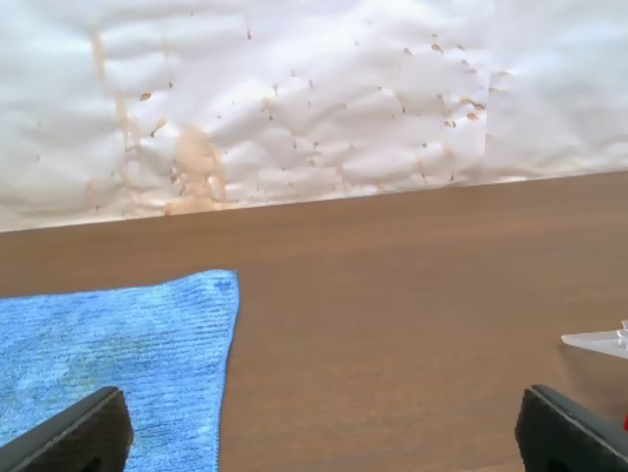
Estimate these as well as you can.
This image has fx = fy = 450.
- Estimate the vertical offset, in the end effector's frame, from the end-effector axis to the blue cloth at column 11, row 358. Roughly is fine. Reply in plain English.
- The gripper's vertical error to the blue cloth at column 11, row 358, expressed in its own frame, is 18 centimeters down.
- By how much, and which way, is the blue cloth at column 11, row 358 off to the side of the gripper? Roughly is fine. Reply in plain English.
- Relative to the jaws, the side-to-side position of the blue cloth at column 11, row 358 is 27 centimeters to the left.
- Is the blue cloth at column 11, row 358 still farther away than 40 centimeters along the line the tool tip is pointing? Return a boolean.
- false
